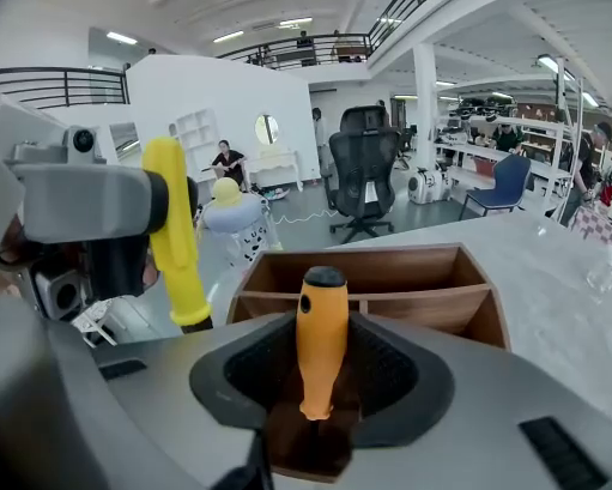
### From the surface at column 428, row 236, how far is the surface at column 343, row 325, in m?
0.467 meters

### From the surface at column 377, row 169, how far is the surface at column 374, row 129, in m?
0.304 meters

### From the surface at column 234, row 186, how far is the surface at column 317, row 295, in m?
0.210 meters

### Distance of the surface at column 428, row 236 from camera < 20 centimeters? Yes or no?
no

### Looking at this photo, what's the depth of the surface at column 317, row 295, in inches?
3.4 inches

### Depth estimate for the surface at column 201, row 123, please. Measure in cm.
278.2 centimeters

